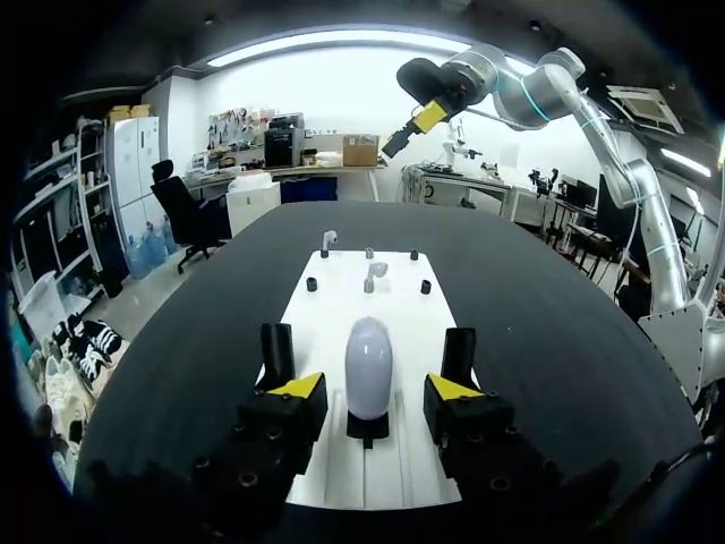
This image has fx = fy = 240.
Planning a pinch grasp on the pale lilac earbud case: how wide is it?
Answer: 0.022 m
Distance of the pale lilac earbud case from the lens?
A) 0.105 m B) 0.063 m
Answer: A
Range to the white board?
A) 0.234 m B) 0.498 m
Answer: A
